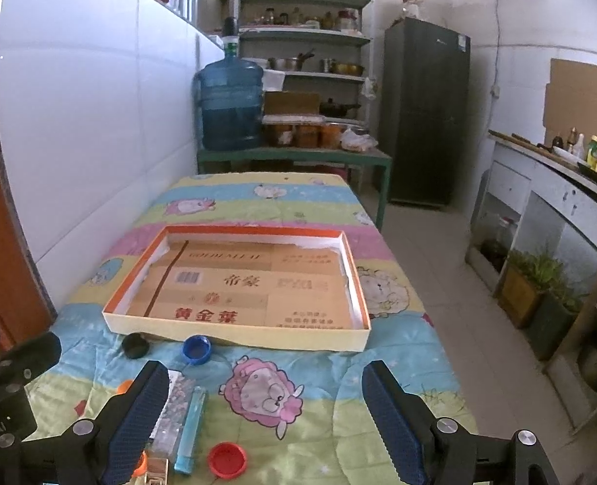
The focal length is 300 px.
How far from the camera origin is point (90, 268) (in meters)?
0.426

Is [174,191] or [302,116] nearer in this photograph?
[174,191]

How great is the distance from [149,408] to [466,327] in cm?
130.7

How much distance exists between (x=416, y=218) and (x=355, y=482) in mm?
2086

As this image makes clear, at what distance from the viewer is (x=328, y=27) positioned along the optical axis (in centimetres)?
194.6

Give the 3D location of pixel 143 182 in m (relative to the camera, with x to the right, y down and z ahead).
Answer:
(-0.370, -0.156, 0.655)

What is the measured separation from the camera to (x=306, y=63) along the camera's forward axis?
6.878 ft

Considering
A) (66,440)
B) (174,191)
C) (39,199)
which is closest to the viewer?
(66,440)

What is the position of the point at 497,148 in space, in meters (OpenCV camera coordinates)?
(1.003, -0.503, 1.225)

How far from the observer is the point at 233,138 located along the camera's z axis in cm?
118.3

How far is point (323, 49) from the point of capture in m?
2.085

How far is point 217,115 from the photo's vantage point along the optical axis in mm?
1151

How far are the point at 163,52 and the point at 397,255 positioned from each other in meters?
1.417

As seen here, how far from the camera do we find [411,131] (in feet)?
6.563

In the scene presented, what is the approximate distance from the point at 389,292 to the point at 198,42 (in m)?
1.229

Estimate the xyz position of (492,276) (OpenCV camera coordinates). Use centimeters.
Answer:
(100.9, 13.9, 131.9)

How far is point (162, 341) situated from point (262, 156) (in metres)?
1.012

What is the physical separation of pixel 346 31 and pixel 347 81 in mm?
415

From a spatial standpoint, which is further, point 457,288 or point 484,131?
point 484,131

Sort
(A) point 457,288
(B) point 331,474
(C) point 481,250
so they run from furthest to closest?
(C) point 481,250
(A) point 457,288
(B) point 331,474

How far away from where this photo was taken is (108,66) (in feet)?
1.412

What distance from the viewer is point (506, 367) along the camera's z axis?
0.901 m

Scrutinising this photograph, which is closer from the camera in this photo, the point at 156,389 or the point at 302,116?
the point at 156,389
